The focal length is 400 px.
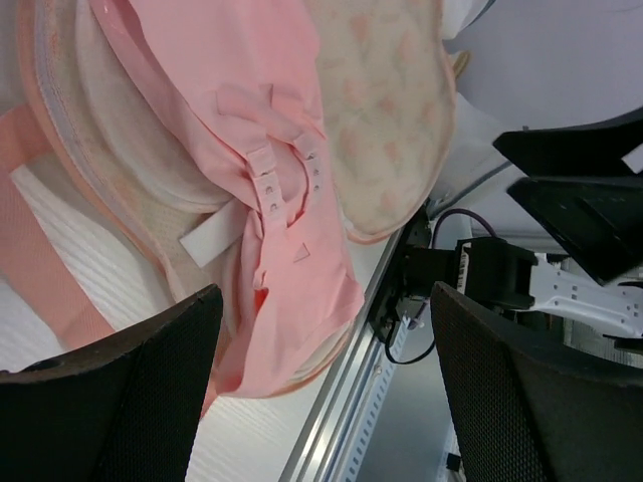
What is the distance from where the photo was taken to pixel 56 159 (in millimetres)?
182

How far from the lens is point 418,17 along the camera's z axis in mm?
386

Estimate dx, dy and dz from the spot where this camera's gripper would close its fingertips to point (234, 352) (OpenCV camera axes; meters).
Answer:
(-0.056, 0.051, 0.098)

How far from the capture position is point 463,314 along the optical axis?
0.113m

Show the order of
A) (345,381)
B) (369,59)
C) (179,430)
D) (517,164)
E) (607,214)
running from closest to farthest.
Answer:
(179,430)
(607,214)
(517,164)
(369,59)
(345,381)

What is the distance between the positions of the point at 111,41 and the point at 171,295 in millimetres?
140

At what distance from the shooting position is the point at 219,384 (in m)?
0.245

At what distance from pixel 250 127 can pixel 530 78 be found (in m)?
0.479

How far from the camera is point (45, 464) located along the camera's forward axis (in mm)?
62

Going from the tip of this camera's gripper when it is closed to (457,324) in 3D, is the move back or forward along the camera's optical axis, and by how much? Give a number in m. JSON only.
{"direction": "back", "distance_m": 0.031}

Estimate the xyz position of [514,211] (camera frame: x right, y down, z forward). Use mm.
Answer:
(353, -60, 736)

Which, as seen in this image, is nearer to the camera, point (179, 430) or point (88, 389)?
point (88, 389)

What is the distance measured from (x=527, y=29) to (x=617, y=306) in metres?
0.369

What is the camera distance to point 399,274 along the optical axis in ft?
1.637

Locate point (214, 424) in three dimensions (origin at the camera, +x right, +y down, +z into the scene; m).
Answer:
(-0.078, 0.125, 0.270)

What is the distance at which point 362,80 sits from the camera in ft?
1.252

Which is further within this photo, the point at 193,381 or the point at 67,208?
the point at 67,208

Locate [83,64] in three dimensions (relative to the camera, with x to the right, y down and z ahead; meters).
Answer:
(-0.115, -0.085, 0.185)

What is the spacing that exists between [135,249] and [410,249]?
364 millimetres

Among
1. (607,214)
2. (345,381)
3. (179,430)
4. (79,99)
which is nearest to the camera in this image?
(179,430)

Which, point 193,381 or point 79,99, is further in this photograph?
point 79,99

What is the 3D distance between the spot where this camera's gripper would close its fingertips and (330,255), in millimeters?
185

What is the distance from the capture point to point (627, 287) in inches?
19.09

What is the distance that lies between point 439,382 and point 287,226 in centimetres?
54.8

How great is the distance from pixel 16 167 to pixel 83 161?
0.026 metres

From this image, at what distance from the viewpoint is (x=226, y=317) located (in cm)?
25.8

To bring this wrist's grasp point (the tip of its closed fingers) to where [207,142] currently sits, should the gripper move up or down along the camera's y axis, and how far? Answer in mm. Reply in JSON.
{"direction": "up", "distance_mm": 75}
